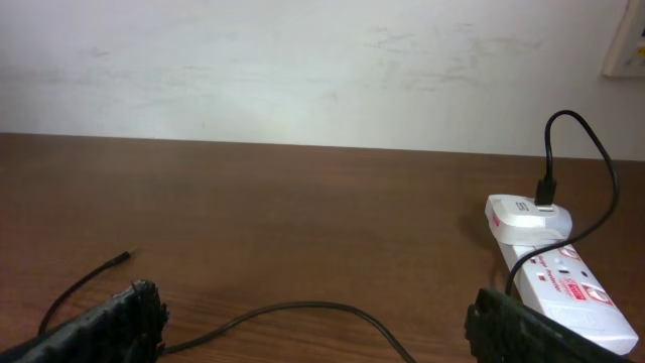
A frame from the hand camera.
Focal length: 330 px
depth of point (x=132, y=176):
0.544 m
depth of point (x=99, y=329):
0.069 m
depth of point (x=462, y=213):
0.427 m
